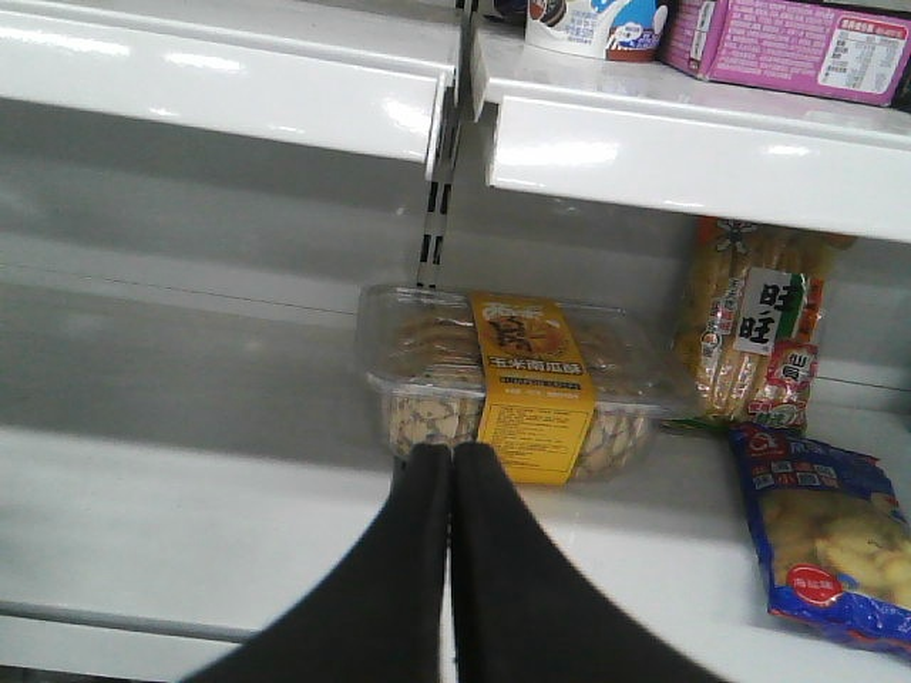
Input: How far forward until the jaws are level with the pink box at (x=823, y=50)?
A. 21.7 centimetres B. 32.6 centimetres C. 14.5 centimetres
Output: A. 21.7 centimetres
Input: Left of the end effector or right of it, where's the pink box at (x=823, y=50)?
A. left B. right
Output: B. right
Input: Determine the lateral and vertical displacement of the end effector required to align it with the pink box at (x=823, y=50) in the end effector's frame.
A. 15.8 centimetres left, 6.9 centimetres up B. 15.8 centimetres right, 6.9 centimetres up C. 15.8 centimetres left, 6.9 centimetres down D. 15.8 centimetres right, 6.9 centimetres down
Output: B. 15.8 centimetres right, 6.9 centimetres up
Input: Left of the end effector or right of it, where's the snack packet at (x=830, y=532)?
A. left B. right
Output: B. right
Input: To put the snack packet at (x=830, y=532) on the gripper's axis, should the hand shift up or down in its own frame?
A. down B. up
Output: A. down
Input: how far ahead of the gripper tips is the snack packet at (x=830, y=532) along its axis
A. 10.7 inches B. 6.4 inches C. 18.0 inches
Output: A. 10.7 inches
